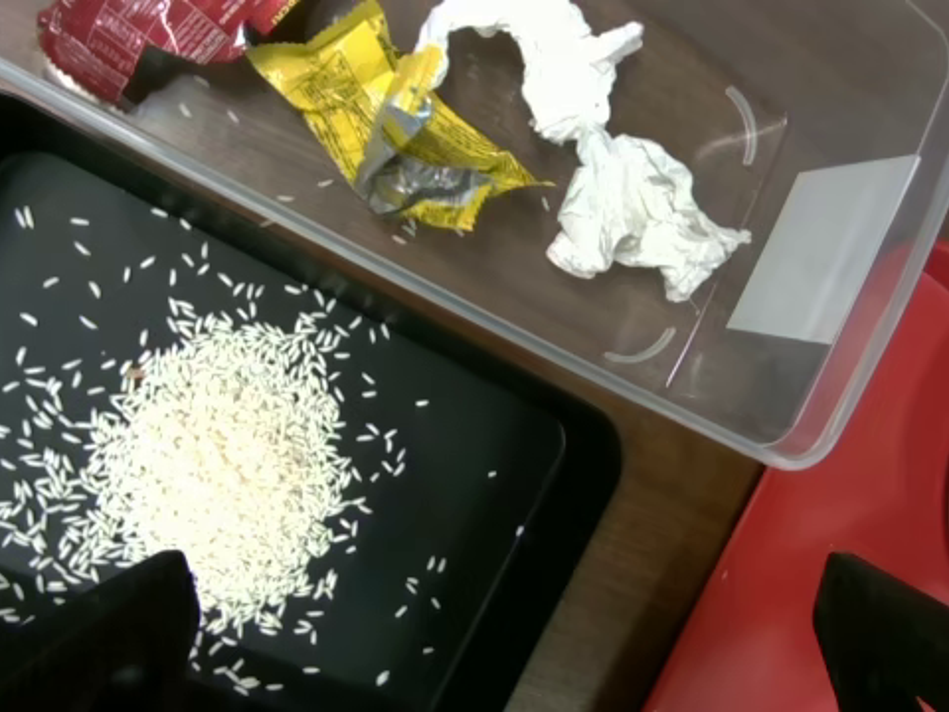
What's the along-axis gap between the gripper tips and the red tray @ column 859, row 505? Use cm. 21.1
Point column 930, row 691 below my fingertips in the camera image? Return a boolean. true
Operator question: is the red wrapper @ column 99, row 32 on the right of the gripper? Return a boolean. false
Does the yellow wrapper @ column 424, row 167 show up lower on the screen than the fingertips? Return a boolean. false
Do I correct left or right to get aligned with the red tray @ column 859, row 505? right
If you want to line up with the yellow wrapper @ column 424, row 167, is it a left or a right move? left
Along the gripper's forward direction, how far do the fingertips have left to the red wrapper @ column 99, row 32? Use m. 0.169
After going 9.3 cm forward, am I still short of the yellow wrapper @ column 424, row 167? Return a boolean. true
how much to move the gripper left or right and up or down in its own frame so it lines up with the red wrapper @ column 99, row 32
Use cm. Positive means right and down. (-13.9, -7.7)
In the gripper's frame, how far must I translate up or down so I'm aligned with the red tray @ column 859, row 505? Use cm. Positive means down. 15.6
